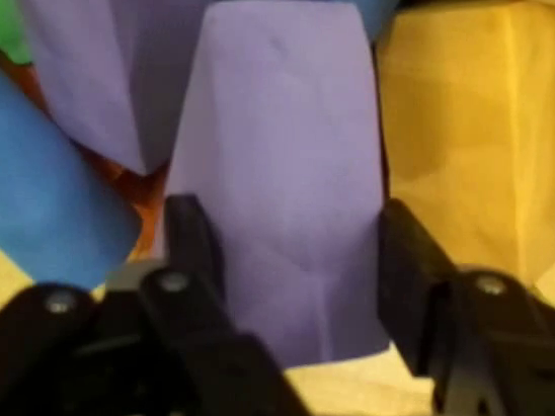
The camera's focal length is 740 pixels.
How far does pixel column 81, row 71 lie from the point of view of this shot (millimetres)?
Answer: Roughly 178 millimetres.
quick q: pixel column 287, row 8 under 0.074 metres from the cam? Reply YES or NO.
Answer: NO
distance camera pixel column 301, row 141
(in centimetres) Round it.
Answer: Pixel column 301, row 141 sits about 16 centimetres away.
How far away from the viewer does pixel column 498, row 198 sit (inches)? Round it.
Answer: Pixel column 498, row 198 sits about 9 inches away.
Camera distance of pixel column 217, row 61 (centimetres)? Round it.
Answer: It's about 15 centimetres away.
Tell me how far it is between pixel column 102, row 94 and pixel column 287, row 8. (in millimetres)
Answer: The distance is about 53 millimetres.
